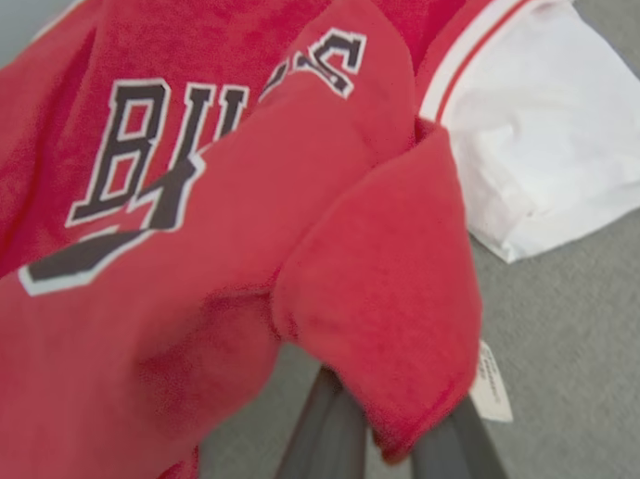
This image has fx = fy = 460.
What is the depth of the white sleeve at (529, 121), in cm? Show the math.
Actual size ≈ 9.7 cm
Edges: (477, 51), (607, 224)
Size in pixels = √((607 − 477)² + (224 − 51)²) = 216 px
Distance = focal length × actual size / size in pixels = 460 × 9.7 / 216 = 20.7 cm
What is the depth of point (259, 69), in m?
0.197
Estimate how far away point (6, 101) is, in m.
0.168
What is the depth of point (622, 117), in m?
0.209
